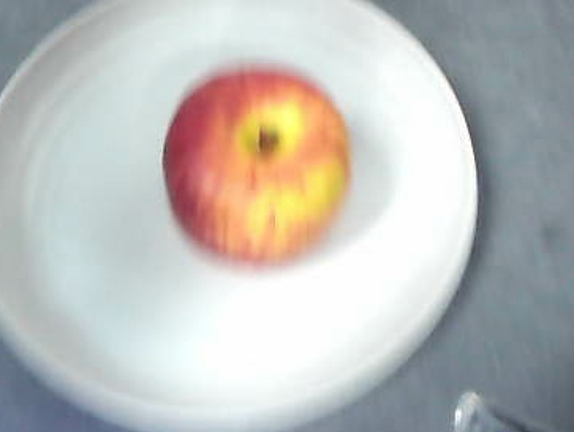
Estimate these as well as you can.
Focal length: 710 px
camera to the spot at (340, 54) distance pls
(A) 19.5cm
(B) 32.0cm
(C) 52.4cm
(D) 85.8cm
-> B
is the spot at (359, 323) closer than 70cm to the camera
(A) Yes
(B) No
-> A
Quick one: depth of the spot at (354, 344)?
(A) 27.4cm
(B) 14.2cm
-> A
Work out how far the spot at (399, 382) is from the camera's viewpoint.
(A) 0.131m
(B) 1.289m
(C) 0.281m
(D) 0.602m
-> C
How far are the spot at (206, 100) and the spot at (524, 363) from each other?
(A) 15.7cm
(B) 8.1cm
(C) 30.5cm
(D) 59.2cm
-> A
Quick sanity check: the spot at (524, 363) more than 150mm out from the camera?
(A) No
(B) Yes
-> B
